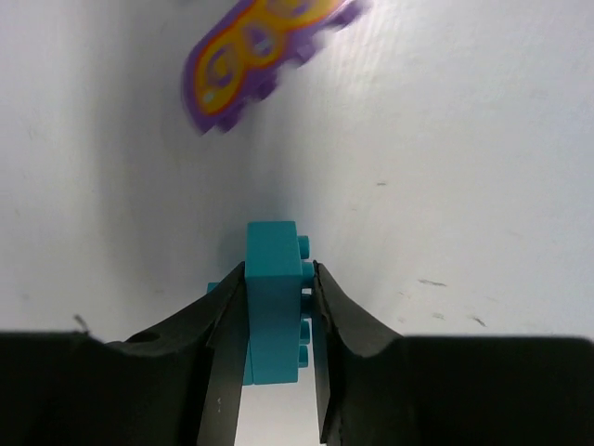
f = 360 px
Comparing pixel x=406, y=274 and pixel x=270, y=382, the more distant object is pixel x=406, y=274.
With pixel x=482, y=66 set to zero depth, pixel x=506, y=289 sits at 6.0 centimeters.
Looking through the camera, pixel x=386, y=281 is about 18.9 centimeters away.
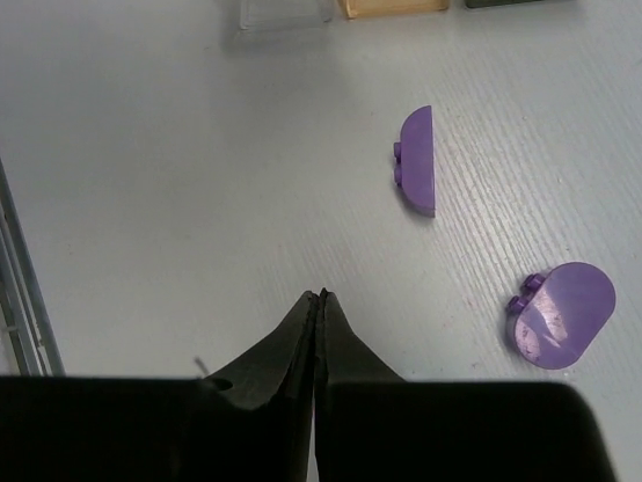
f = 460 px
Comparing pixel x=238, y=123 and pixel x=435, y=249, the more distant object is pixel x=238, y=123.
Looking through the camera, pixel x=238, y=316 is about 32.1 centimeters away.
